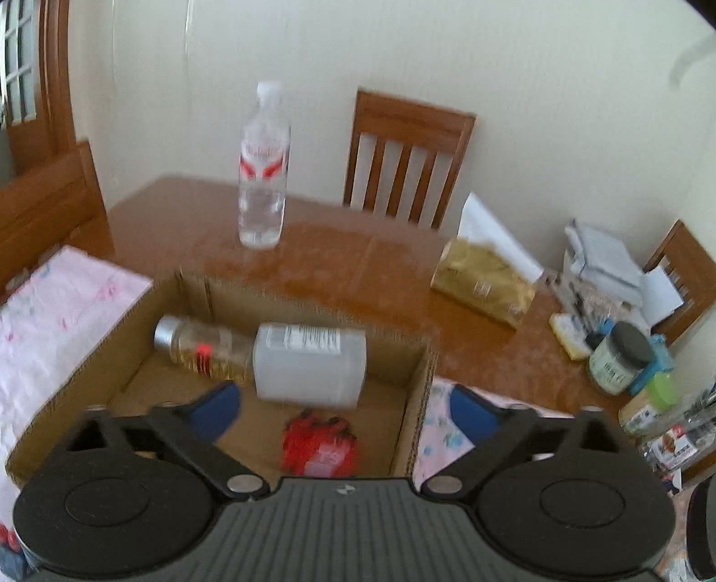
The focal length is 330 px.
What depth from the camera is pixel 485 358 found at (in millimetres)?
364

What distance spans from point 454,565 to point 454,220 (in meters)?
1.245

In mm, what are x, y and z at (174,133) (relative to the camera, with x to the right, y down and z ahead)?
(-807, -715, 1236)

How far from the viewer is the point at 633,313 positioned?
2.653ft

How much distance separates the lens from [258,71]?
3.324 ft

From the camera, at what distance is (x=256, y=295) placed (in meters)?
0.284

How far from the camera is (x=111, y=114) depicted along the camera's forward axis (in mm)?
1223

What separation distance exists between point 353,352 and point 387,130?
952 mm

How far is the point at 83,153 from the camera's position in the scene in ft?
1.379

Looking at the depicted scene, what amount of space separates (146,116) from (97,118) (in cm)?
43.7

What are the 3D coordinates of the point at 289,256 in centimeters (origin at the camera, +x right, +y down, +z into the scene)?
(-9.2, -4.8, 45.0)

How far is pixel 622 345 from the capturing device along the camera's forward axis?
1.003 feet

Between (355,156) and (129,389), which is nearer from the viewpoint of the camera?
(129,389)

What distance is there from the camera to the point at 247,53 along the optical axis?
0.973m

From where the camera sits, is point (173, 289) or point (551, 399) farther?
point (551, 399)

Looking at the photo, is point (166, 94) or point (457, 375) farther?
point (166, 94)

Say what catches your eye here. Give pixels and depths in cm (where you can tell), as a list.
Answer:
- water bottle (263, 169)
- glass bottle (203, 346)
- box (416, 405): 23.6 cm
- gold pack (484, 282): 39.7 cm
- white bottle (310, 362): 24.1 cm

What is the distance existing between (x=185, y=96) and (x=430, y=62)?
981 mm
